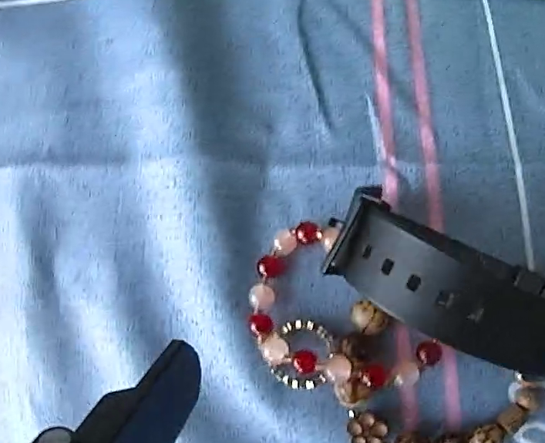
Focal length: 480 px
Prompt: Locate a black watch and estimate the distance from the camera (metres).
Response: (461, 300), 0.101 m

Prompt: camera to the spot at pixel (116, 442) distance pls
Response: The spot at pixel (116, 442) sits about 0.075 m away.

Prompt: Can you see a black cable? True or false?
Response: false

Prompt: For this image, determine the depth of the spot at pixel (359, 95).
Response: Somewhere near 0.164 m.

